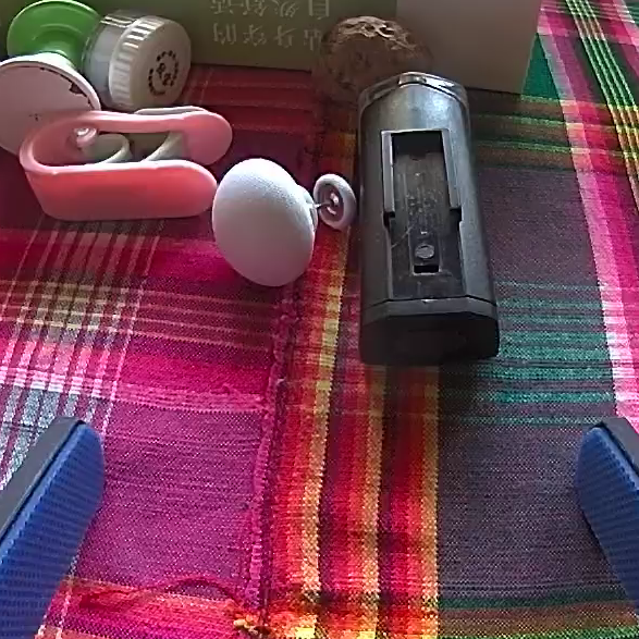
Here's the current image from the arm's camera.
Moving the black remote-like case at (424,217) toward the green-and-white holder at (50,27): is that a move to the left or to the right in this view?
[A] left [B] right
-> A
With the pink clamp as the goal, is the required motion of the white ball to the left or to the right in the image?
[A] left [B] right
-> A
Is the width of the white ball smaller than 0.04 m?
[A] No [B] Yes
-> B
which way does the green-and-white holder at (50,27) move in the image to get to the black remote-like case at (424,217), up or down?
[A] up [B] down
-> B
